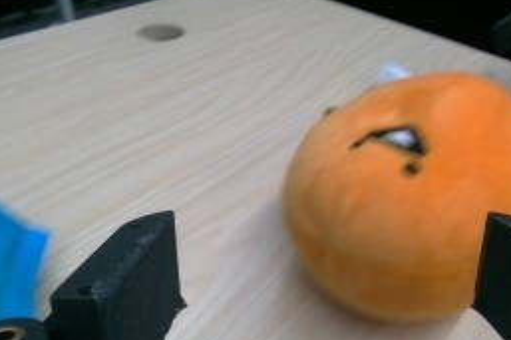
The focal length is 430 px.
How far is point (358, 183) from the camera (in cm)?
17.2
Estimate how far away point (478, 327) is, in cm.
23.2
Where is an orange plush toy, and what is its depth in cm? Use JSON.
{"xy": [434, 154], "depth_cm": 17.3}
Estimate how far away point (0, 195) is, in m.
0.270
